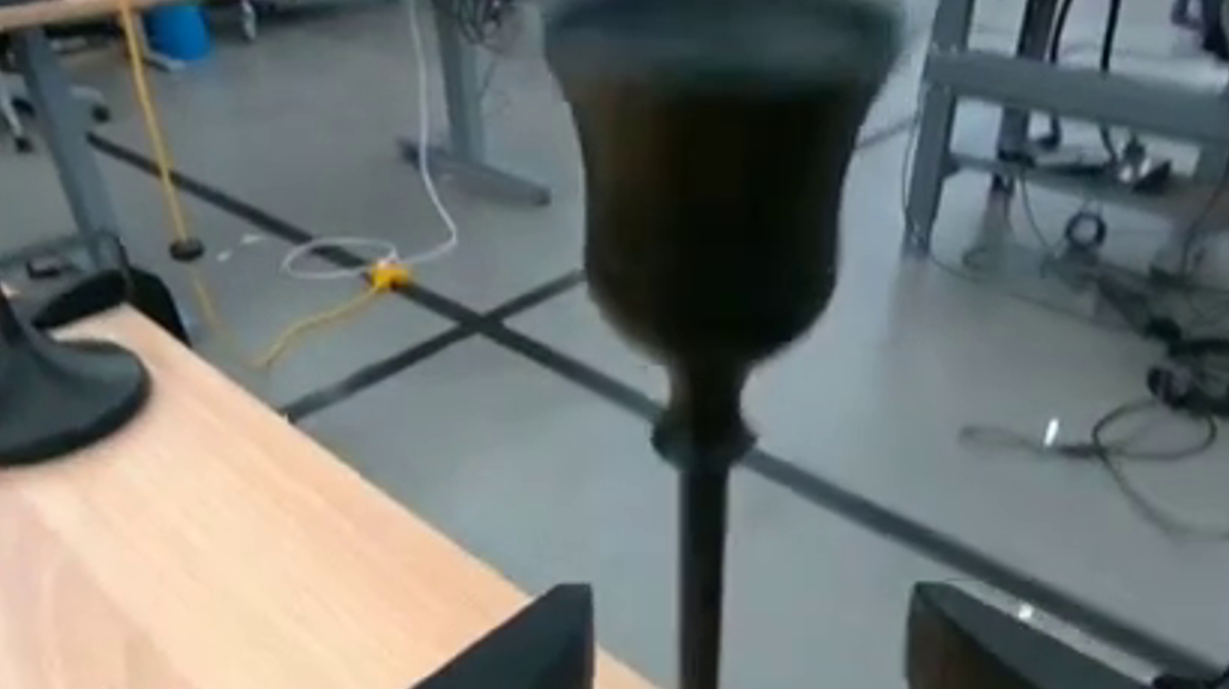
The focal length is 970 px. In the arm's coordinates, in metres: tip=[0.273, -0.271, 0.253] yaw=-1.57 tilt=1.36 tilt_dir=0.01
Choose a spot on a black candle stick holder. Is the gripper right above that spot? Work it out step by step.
Black candle stick holder: pixel (711, 304)
Going straight down, the gripper lands at: (742, 618)
Offset right in the picture ≈ -0.004 m
Offset up in the picture ≈ -0.004 m
Picture right, in the arm's axes = (cos(yaw), sin(yaw)) = (cos(-1.57), sin(-1.57)) = (0.001, -1.000)
Picture up, in the arm's axes = (-sin(yaw), cos(yaw)) = (1.000, 0.001)
Move = offset right * picture right + offset up * picture up = -0.004 * (0.001, -1.000) + (-0.004) * (1.000, 0.001) = (-0.004, 0.004) m
Goal = tip + move = (0.273, -0.271) + (-0.004, 0.004) = (0.269, -0.267) m
Distance to move = sqrt((-0.004)^2 + 0.004^2) = 0.006 m
Lined up (within 0.02 m)? 0.006 < 0.02, so yes
